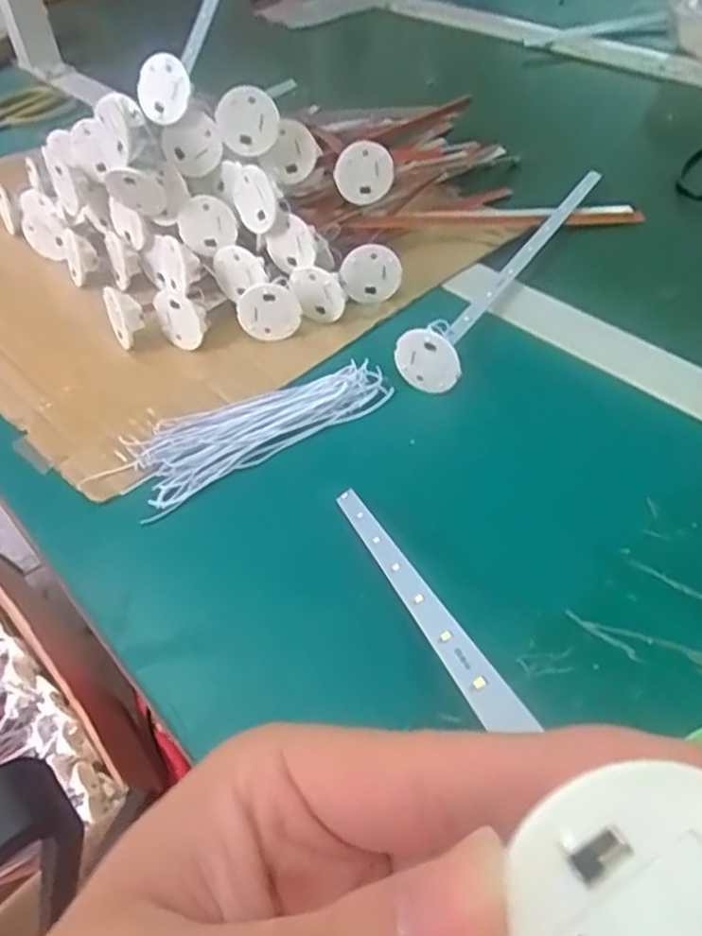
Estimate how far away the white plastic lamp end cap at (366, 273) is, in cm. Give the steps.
Opposite edges: (338, 273), (402, 273)
Physical size ≈ 4.0 cm
Apparent size = 402 − 338 = 64 px
Focal length ≈ 740 px
Distance = focal length × physical size ÷ apparent size = 740 × 4.0 ÷ 64 = 46.2 cm
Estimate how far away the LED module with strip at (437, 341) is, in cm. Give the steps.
Opposite edges: (400, 376), (601, 175)
Physical size ≈ 19.1 cm
Apparent size = √((601 − 400)² + (376 − 175)²) = 284 px
Distance = focal length × physical size ÷ apparent size = 740 × 19.1 ÷ 284 = 49.8 cm
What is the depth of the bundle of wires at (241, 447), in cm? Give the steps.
Opposite edges: (134, 484), (369, 366)
Physical size ≈ 14.4 cm
Apparent size = √((369 − 134)² + (484 − 366)²) = 263 px
Distance = focal length × physical size ÷ apparent size = 740 × 14.4 ÷ 263 = 40.5 cm
